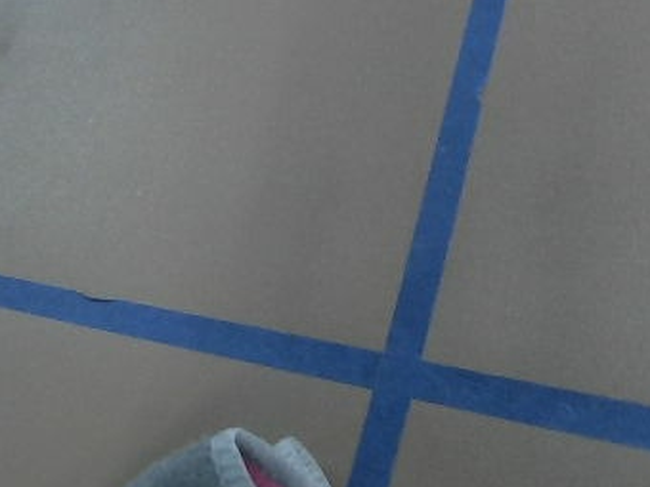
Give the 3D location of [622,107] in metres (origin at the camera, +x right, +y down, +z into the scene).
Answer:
(0.078, -0.036, 0.235)

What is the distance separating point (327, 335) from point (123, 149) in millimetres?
98

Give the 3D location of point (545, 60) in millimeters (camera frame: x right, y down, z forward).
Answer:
(61, -51, 249)

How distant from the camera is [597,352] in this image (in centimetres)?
21.0

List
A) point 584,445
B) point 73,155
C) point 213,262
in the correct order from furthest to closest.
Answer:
point 73,155 → point 213,262 → point 584,445

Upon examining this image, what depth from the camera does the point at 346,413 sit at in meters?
0.221

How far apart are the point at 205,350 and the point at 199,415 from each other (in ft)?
0.060

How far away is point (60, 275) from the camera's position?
0.266 m

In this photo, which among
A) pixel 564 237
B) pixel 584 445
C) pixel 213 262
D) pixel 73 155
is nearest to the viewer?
pixel 584 445

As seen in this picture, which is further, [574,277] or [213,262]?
[213,262]

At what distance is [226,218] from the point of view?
0.257m

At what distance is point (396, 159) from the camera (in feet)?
0.816

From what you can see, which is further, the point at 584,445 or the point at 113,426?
the point at 113,426

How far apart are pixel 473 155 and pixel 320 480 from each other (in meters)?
0.096

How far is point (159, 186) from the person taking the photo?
0.270 meters

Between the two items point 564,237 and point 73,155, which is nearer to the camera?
point 564,237

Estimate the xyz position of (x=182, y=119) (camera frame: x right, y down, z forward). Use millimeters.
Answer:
(-45, -39, 279)

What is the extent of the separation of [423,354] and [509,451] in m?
0.032

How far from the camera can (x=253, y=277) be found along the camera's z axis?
24.6cm

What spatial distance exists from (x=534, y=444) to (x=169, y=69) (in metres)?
0.167

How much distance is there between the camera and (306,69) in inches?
10.72

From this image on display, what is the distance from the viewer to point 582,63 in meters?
0.245

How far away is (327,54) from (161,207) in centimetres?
6.9
